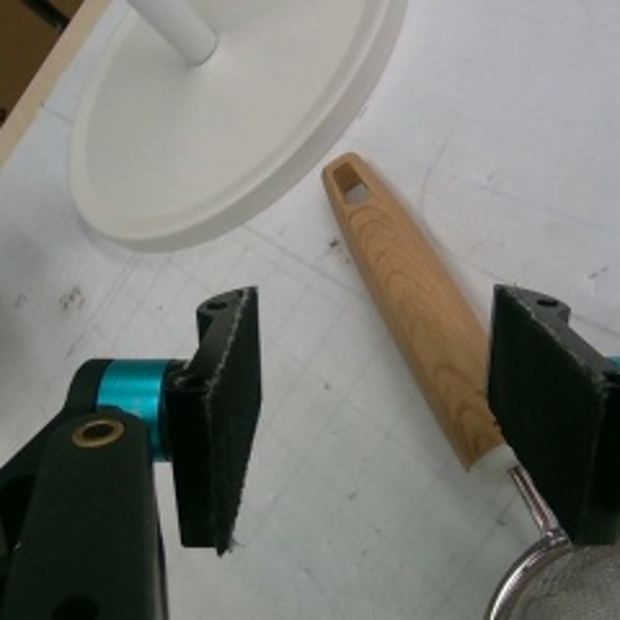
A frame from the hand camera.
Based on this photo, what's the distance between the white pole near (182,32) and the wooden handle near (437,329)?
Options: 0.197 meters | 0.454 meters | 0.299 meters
0.197 meters
